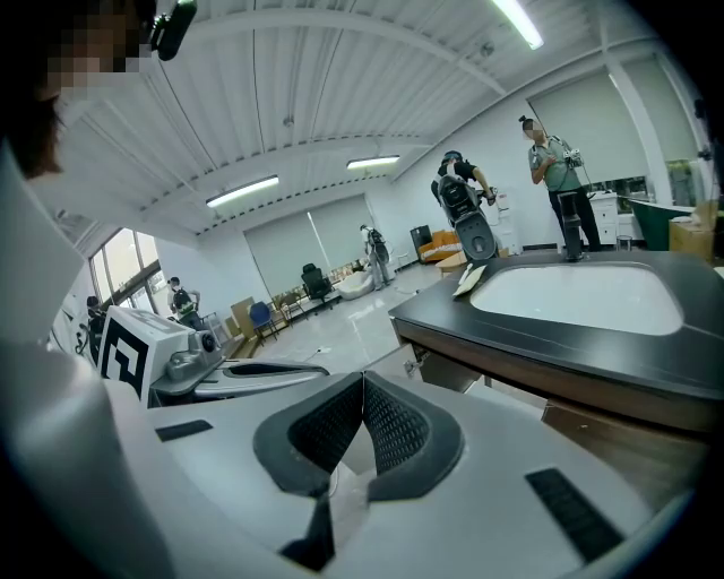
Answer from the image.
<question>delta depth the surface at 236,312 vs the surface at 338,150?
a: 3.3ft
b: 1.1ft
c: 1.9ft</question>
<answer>a: 3.3ft</answer>
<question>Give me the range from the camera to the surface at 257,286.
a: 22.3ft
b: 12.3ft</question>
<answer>b: 12.3ft</answer>
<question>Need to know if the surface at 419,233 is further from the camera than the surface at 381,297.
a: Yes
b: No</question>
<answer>a: Yes</answer>
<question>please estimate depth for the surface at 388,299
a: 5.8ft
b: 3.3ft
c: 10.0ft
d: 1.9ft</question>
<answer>c: 10.0ft</answer>
